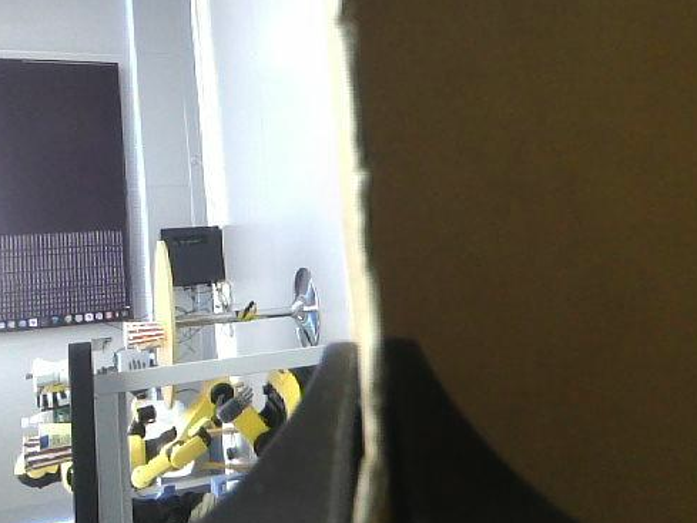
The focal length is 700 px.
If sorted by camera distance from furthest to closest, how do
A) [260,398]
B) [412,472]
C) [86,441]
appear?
[260,398] → [86,441] → [412,472]

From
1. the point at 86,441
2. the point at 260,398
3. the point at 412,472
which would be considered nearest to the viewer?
the point at 412,472

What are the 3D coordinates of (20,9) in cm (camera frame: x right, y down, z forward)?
(-194.8, -150.6, 418.8)

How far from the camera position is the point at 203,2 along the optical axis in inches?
177.16

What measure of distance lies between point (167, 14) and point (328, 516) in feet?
15.701

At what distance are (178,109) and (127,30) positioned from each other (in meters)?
0.571

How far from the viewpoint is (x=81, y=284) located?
4222 mm

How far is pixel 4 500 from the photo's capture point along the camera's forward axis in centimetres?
397.3

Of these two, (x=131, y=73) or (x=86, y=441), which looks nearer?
(x=86, y=441)

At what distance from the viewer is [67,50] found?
4.253m

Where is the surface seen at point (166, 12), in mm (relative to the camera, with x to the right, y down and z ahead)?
(-1159, -1589, 4431)

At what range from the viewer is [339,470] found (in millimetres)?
80

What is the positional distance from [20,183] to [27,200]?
10.7cm

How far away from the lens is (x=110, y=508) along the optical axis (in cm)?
157.7

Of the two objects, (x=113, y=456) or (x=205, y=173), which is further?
(x=205, y=173)

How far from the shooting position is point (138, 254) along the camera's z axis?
170.09 inches

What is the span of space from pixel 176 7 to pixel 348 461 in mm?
4801

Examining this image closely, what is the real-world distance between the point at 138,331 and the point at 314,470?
3883 millimetres

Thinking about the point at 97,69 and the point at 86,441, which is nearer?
the point at 86,441

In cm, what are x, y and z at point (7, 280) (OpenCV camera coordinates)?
(-192.5, 9.8, 409.8)

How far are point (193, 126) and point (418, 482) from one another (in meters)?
4.575

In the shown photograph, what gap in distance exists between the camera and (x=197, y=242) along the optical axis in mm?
4318

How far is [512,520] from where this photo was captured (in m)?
0.069
